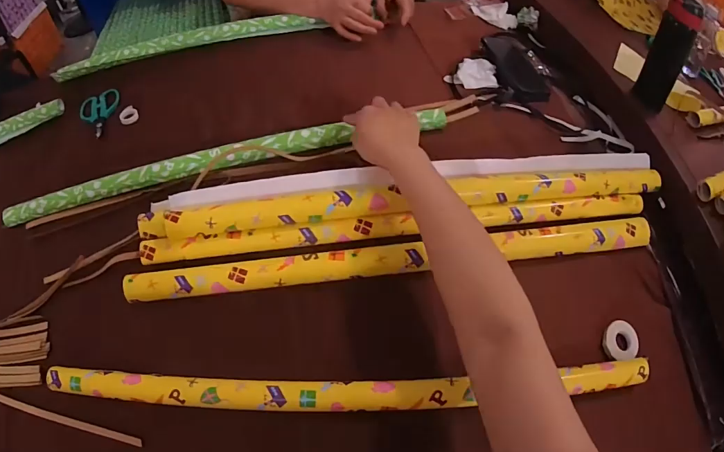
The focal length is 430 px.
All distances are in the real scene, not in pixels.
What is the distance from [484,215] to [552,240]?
9.4cm

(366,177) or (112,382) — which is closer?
(112,382)

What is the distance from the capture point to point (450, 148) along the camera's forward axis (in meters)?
0.547

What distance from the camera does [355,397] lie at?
1.259 feet

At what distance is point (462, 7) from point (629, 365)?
2.568ft

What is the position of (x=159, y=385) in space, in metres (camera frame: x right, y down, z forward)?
(-0.200, 0.161, 0.372)

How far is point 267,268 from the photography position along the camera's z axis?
0.455 metres

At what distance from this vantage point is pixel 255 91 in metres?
0.672

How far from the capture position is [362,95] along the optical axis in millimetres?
675

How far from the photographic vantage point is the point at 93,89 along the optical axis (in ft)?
2.283

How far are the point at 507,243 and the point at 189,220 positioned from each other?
1.225ft

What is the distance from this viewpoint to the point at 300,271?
0.461m

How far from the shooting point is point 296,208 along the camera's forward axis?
475mm

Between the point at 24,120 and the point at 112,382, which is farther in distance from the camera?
the point at 24,120

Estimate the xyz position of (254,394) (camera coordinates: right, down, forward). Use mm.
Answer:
(-101, 163, 379)

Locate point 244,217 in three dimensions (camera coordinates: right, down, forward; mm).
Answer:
(-131, -11, 469)

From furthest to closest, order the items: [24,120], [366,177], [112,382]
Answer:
[24,120] > [366,177] > [112,382]

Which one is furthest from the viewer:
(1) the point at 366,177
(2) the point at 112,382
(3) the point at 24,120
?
(3) the point at 24,120

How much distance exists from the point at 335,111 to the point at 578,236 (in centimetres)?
39.4

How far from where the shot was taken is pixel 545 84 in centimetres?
70.5

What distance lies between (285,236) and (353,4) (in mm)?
484

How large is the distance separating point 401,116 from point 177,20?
4.754 feet
